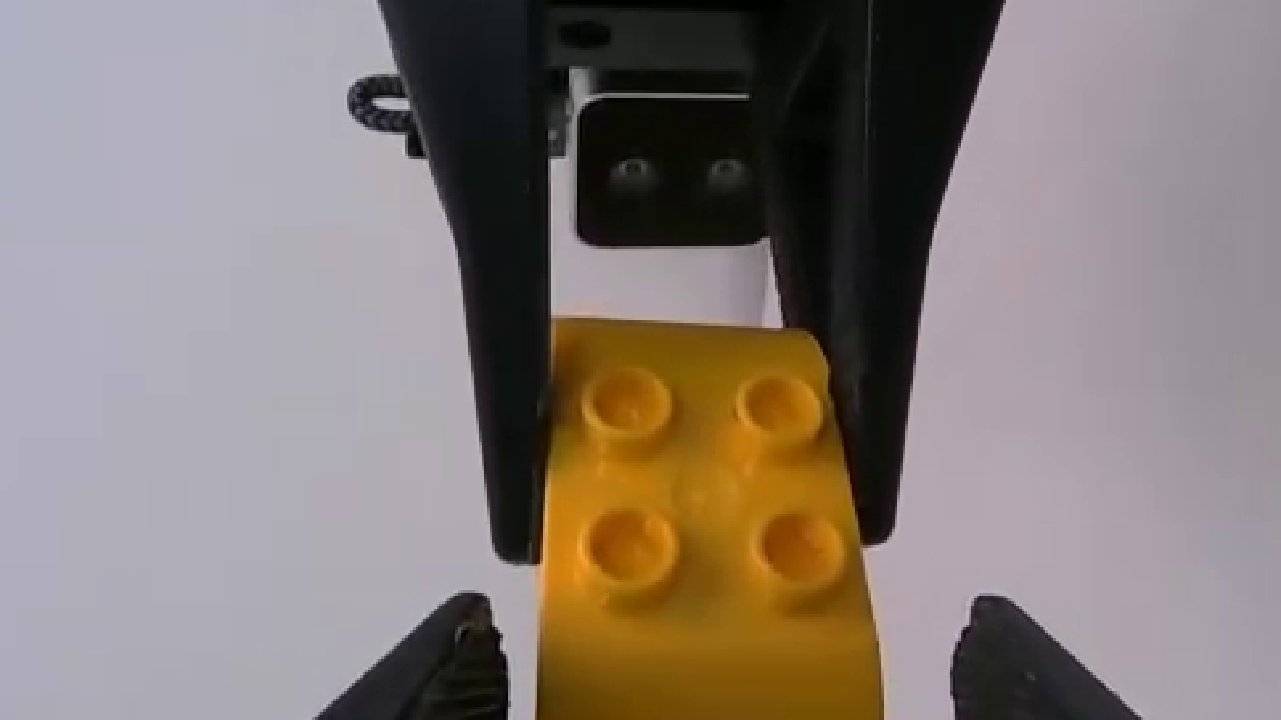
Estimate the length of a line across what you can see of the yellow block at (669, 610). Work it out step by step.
Actual size: about 3.1 cm
Edge pixels: (539, 605), (873, 618)
Size in the image = sqrt((873 - 539)^2 + (618 - 605)^2) = 334 px
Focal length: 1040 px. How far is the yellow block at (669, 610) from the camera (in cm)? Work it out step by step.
Depth = focal length * actual size / size in the image = 1040 * 3.1 / 334 = 9.7 cm
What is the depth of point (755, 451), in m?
0.104
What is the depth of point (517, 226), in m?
0.099
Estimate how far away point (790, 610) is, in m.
0.096
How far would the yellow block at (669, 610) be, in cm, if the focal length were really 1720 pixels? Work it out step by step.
Depth = focal length * actual size / size in the image = 1720 * 3.1 / 334 = 16.0 cm
